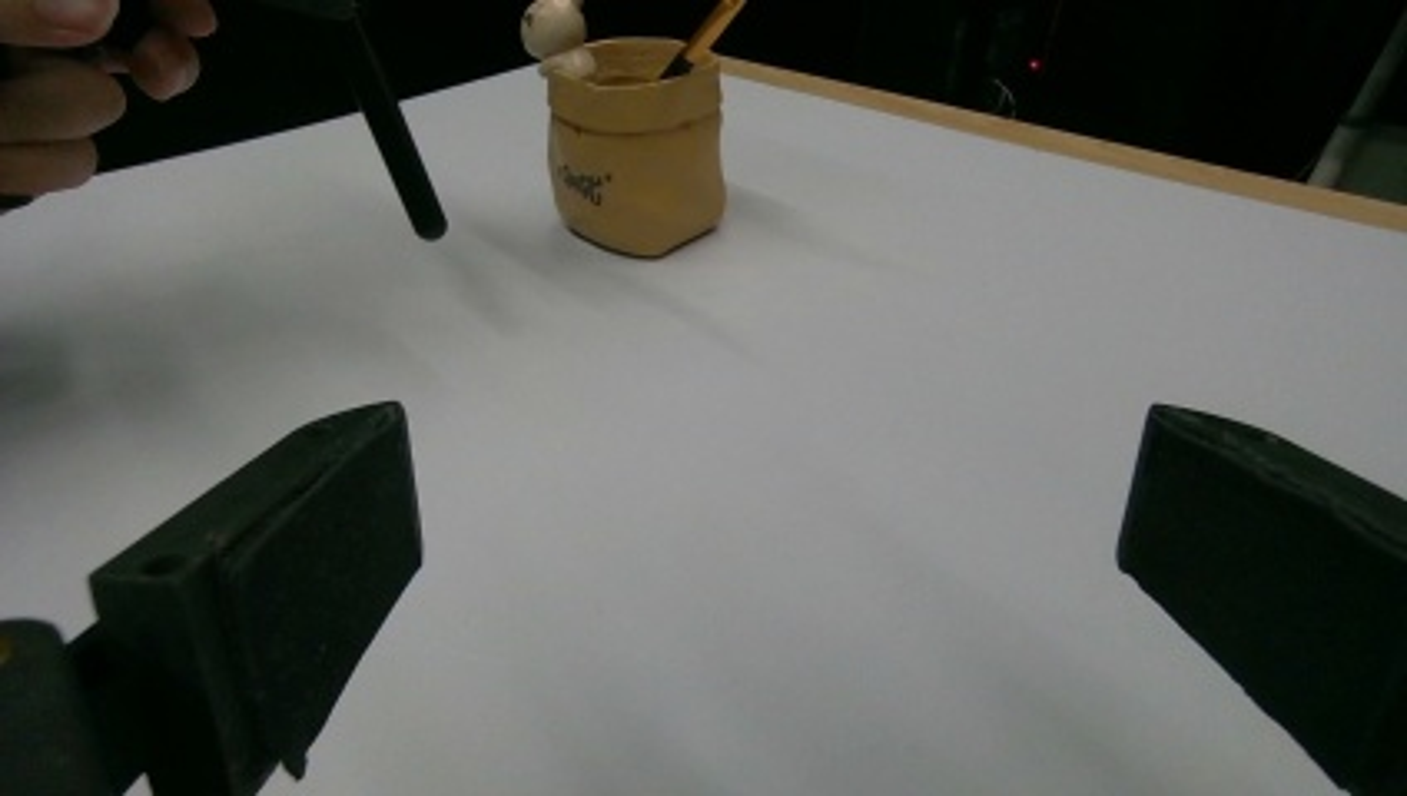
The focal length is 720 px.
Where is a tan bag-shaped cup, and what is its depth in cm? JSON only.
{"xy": [638, 124], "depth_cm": 29.0}
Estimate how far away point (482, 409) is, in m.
0.249
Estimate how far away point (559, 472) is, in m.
0.223
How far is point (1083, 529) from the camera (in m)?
0.196
